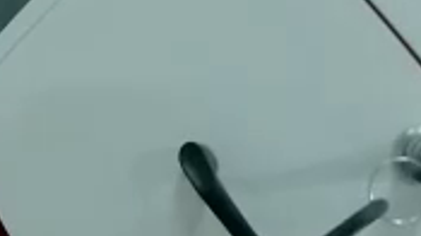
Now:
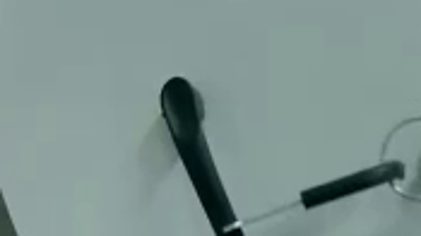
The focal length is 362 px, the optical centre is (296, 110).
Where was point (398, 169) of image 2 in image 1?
moved
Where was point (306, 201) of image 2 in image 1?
moved
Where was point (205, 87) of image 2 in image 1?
moved
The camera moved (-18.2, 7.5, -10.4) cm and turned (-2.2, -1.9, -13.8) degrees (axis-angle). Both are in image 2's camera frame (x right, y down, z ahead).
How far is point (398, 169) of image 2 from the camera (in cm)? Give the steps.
Same point in image 1: it moved, so can't triangulate
Depth by eye ~ 11.1 cm
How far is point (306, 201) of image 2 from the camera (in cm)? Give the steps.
Same point in image 1: it moved, so can't triangulate
Depth by eye ~ 11.3 cm
